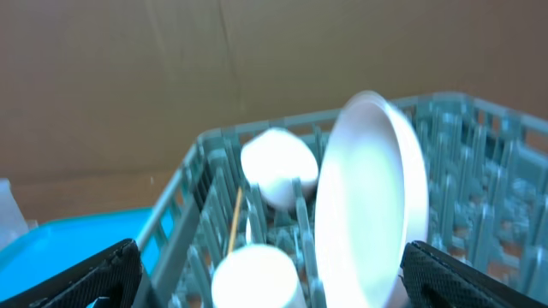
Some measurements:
<question>Which is further into the scene, the thin wooden stick at x=235, y=219 or the surface at x=116, y=293?</question>
<answer>thin wooden stick at x=235, y=219</answer>
<question>Can you tell if the surface at x=338, y=23 is closer to the camera than the surface at x=341, y=248? Answer yes or no.</question>
<answer>No</answer>
<question>In this picture, how far from the camera is the surface at x=51, y=162? Give it in millimeters. Leave out the unit.</question>
<answer>711</answer>
<question>Which is farther away in this picture, the surface at x=88, y=112 or the surface at x=65, y=239?</question>
<answer>surface at x=88, y=112</answer>
<question>i need the depth for the surface at x=157, y=189
Give it in millimeters. Leave out the unit.</question>
<answer>591</answer>
<question>Judging from the image, how far is the surface at x=65, y=239 from the thin wooden stick at x=235, y=219? Give it in millimeters. Leave out the unit.</question>
<answer>311</answer>
